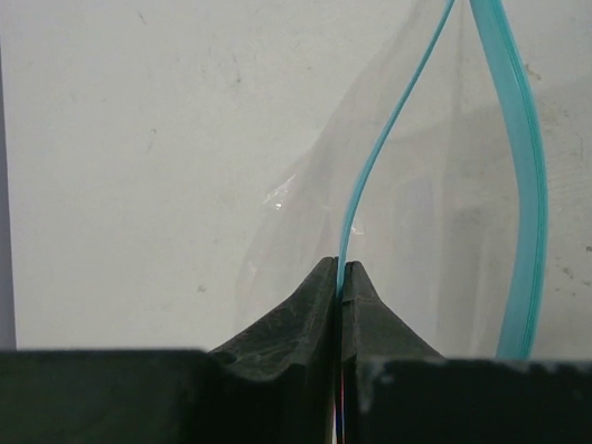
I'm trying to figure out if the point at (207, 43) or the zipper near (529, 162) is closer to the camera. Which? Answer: The zipper near (529, 162).
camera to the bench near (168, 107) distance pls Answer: 46.2 cm.
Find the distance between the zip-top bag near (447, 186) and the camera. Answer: 34.1 cm.
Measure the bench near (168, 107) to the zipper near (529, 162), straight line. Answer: 31.9 cm.
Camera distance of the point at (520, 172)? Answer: 31.9 cm.
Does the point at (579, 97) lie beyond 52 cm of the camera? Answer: Nope.
